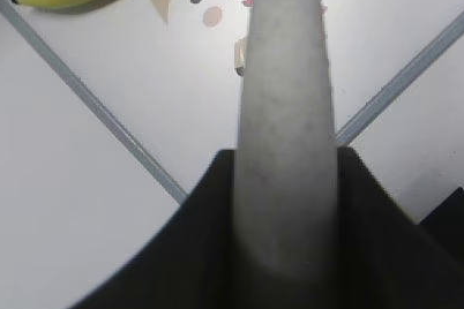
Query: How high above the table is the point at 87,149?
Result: It's 0.000 meters up.
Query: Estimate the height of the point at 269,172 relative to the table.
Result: Its height is 0.245 meters.
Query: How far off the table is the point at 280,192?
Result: Its height is 0.246 meters.
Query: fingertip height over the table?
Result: I'd estimate 0.215 meters.
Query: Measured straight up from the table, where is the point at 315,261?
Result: Its height is 0.249 meters.
